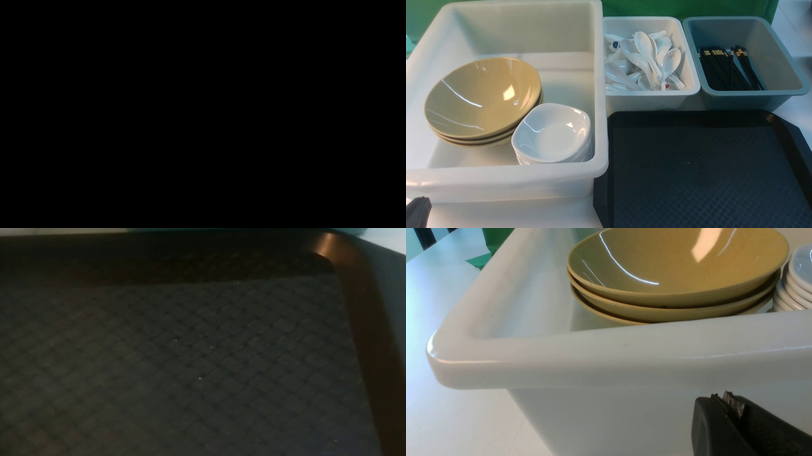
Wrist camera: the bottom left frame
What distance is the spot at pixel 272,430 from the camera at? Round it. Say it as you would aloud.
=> twenty-eight centimetres
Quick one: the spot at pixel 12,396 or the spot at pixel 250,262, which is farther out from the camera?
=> the spot at pixel 250,262
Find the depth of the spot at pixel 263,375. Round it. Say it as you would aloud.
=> thirty-one centimetres
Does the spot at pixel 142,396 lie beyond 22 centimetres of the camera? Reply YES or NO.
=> YES
